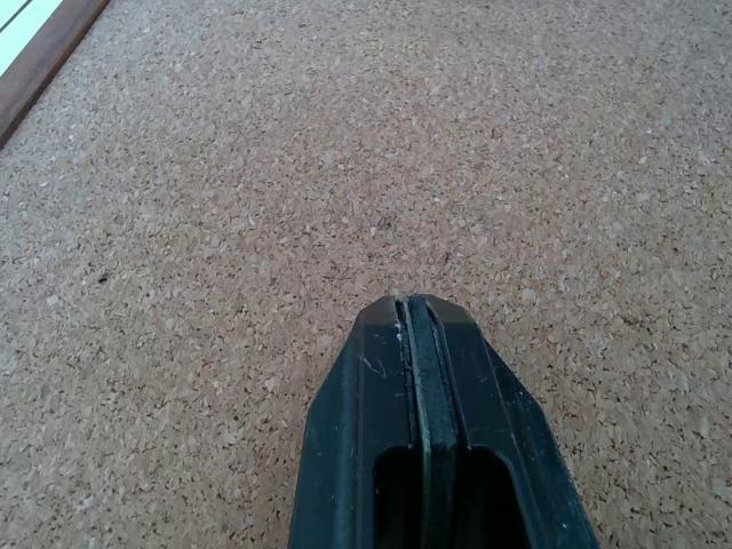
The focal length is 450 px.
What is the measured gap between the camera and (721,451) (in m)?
0.092

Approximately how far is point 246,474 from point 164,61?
0.495ft

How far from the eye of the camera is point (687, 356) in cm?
10.2

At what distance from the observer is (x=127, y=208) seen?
0.434ft

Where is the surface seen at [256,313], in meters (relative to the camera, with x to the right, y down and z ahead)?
(-0.027, 0.009, 0.112)

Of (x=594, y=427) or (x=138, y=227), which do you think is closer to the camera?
(x=594, y=427)

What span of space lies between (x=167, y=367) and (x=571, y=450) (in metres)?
0.092

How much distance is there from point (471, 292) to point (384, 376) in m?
0.052

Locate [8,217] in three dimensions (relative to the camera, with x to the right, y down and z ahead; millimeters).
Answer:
(-108, -18, 135)

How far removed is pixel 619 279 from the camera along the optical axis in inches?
4.38

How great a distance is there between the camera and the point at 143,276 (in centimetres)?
12.0

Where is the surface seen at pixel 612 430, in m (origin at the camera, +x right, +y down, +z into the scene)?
(0.052, 0.033, 0.095)

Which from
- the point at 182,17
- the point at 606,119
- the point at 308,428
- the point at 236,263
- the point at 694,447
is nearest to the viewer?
the point at 308,428

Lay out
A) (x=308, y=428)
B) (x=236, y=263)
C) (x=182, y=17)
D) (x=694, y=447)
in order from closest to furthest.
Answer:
(x=308, y=428), (x=694, y=447), (x=236, y=263), (x=182, y=17)

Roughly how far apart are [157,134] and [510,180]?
113 mm

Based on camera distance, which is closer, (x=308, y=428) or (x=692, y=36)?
(x=308, y=428)

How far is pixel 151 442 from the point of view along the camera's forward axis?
0.098m

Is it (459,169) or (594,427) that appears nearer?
(594,427)

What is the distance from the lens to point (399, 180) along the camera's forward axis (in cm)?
13.2

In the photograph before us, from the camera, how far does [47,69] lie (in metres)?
0.168

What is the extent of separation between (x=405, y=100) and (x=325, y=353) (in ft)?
0.296

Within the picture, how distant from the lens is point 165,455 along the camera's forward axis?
0.316 feet
